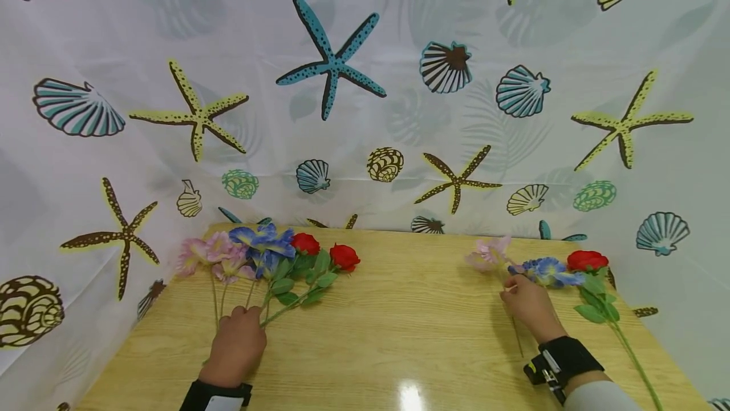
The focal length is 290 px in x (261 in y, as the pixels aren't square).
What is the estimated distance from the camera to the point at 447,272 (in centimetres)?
67.4

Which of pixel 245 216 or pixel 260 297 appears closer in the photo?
pixel 260 297

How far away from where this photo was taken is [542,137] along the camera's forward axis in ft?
1.93

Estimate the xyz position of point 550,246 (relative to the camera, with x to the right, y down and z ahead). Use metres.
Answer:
(0.495, 0.123, 0.756)

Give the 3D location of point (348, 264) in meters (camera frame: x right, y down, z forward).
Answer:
(-0.033, 0.147, 0.637)

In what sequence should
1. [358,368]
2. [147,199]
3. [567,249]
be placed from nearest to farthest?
[358,368], [147,199], [567,249]

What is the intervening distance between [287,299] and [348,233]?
0.829 ft

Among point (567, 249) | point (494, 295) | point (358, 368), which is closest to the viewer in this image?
point (358, 368)

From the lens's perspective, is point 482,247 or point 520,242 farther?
point 520,242

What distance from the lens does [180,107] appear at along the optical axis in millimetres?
530

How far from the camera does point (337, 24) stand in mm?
464

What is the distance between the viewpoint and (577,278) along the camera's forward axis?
61.4cm

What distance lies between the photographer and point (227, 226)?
2.591 feet

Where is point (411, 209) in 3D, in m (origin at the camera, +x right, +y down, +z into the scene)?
(0.124, 0.013, 0.736)

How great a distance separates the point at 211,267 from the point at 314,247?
0.23 m

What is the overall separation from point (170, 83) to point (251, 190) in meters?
0.29

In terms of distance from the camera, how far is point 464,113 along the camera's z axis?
0.56m

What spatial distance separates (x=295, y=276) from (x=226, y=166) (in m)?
0.32

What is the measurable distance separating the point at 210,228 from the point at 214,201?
88 mm

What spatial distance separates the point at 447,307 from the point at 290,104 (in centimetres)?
56.1

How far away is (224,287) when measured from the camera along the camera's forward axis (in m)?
0.61

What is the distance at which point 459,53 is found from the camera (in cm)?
49.1
